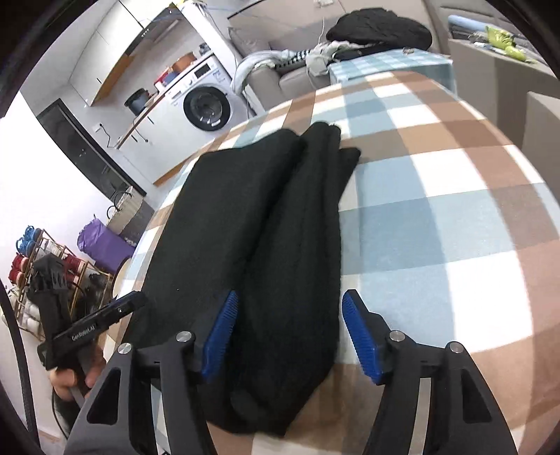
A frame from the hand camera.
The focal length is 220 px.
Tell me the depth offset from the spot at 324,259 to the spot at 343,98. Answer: 8.0 in
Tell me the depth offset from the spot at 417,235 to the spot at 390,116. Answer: 4.2 in
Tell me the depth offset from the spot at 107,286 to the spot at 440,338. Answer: -42.0 in
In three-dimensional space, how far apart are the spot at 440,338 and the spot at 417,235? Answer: 3.3 in
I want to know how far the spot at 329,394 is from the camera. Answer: 4.4 in
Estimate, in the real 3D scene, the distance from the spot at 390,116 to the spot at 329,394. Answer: 13.7 in
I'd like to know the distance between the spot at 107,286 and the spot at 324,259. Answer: 69.2 in
